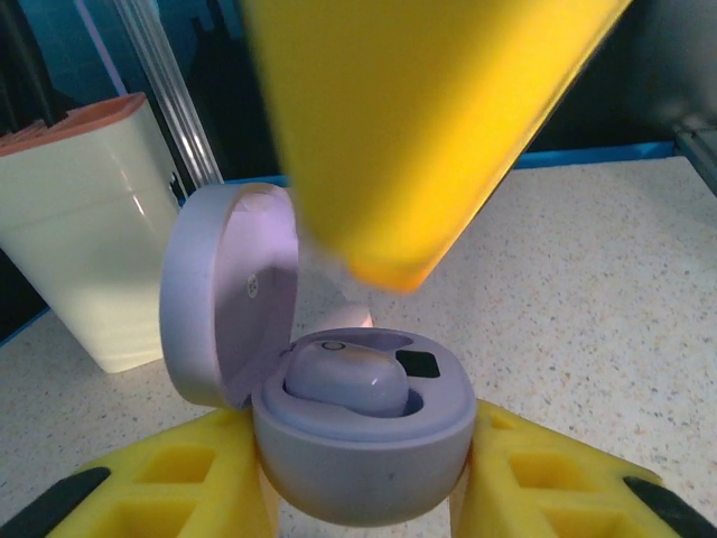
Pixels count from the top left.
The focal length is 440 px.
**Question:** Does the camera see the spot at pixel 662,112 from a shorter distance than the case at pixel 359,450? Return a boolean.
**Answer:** False

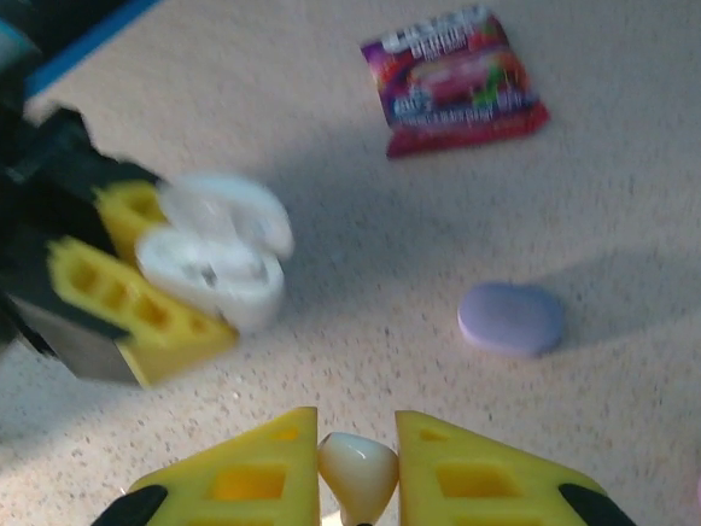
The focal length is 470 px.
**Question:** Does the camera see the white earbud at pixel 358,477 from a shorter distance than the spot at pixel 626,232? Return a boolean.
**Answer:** True

